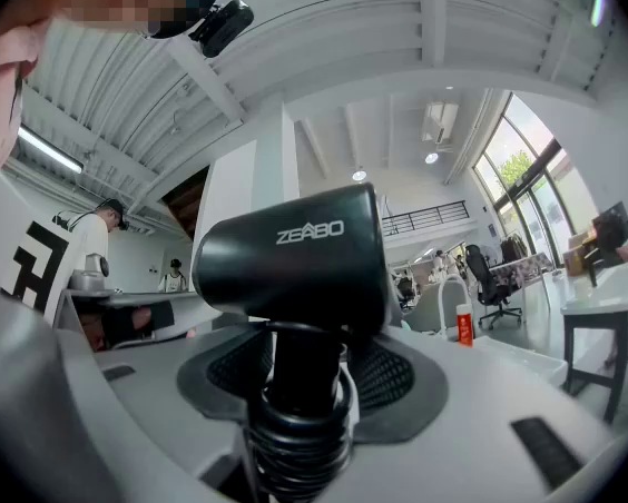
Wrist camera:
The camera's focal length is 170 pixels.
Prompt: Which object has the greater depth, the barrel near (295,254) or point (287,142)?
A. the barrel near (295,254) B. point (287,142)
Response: B

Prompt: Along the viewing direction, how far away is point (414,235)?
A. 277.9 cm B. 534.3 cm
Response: B

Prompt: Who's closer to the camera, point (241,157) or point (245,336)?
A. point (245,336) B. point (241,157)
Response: A

